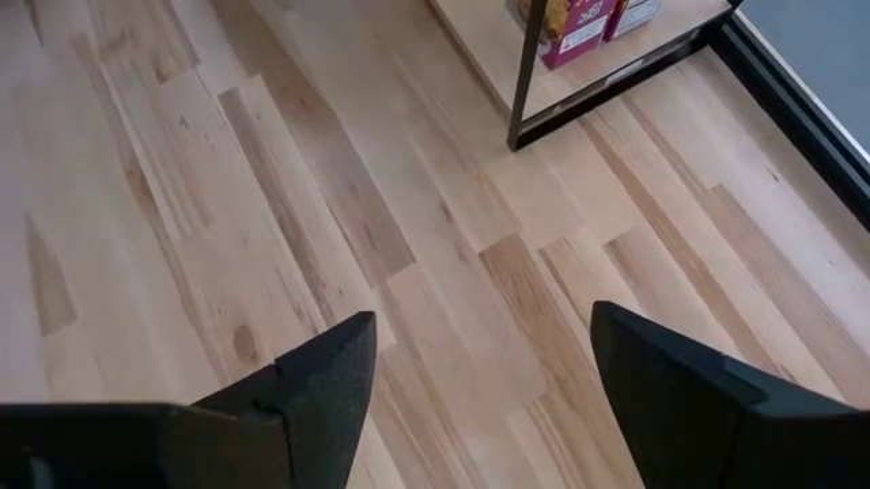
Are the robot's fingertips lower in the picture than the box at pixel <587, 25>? yes
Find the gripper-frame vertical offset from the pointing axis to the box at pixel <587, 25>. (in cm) 9.2 up
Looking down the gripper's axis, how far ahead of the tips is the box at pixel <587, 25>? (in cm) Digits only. 24.1
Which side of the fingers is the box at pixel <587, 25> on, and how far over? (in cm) 8.8 right
